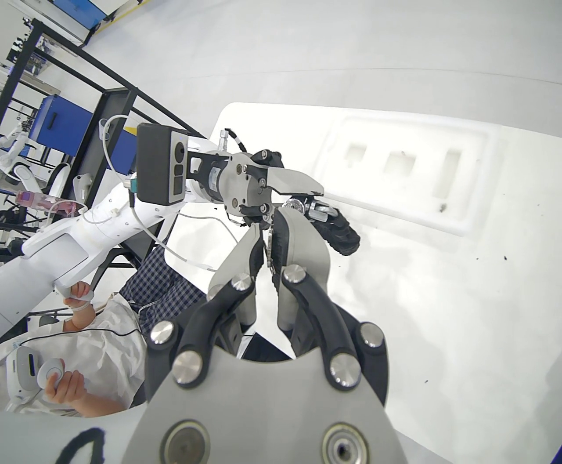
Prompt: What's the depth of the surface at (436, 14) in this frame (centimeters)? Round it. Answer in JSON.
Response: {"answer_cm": 103}

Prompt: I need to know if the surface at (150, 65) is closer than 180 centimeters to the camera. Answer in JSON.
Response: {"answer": false}

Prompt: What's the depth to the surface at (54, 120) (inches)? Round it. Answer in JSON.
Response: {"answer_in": 56}

